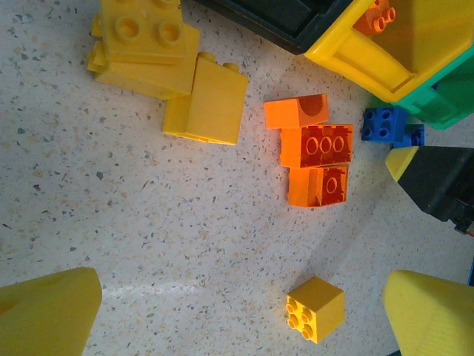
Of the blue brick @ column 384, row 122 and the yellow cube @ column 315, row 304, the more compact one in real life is the blue brick.
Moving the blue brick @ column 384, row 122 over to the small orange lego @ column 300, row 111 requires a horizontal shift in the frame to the left.
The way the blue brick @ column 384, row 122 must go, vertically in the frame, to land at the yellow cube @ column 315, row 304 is down.
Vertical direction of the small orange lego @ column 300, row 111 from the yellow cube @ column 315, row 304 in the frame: up
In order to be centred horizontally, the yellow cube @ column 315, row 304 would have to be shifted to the left.
